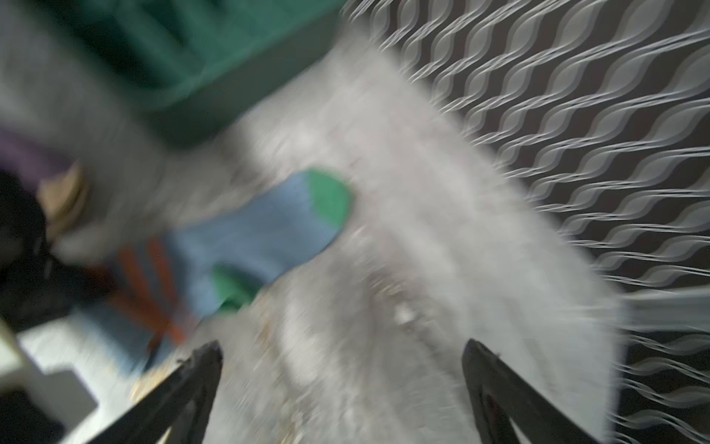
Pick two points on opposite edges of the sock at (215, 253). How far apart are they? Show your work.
Actual size ~ 9.3 cm
Edge pixels: (196, 224), (248, 303)
Apparent size = sqrt((248 - 196)**2 + (303 - 224)**2) = 95 px
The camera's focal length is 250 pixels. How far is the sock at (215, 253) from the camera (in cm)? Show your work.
Depth = focal length * actual size / apparent size = 250 * 9.3 / 95 = 24.5 cm
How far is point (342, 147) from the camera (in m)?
0.346
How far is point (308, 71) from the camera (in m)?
0.379
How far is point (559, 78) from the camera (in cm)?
34.9
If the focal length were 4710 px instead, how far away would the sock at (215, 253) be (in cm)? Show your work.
Depth = focal length * actual size / apparent size = 4710 * 9.3 / 95 = 461.1 cm
